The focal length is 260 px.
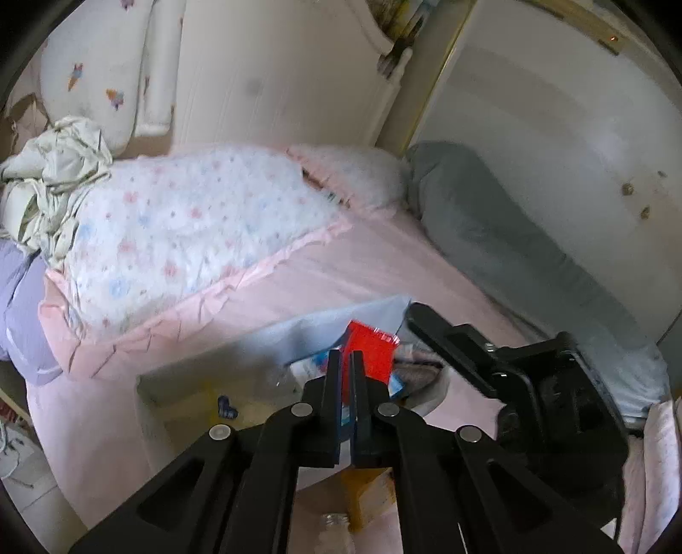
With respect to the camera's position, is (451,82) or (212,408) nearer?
(212,408)

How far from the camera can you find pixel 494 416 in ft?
1.149

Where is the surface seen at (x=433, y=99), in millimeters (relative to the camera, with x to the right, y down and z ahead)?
(417, -909, 957)

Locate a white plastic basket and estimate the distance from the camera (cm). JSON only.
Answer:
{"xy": [435, 390], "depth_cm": 26.0}

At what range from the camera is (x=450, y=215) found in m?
0.702

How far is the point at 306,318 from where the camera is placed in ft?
0.858

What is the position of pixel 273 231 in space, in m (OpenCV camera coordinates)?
(-0.127, -0.104, 0.443)

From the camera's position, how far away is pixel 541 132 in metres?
0.703

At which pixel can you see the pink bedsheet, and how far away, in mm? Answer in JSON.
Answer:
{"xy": [384, 264], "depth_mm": 580}

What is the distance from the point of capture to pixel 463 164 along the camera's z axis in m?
0.708

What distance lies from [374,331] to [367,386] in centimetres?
21.5

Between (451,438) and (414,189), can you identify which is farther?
(414,189)

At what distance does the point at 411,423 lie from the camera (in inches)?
2.84

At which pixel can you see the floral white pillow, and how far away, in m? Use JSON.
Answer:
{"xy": [192, 230], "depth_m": 0.357}

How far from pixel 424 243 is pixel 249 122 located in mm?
629

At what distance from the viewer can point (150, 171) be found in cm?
32.3

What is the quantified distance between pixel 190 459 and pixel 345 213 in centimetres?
71.2

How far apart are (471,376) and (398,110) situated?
1.350 m

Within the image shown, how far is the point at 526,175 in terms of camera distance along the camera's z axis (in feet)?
2.662

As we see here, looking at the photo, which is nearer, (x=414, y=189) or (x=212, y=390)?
(x=212, y=390)

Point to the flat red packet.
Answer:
(370, 356)
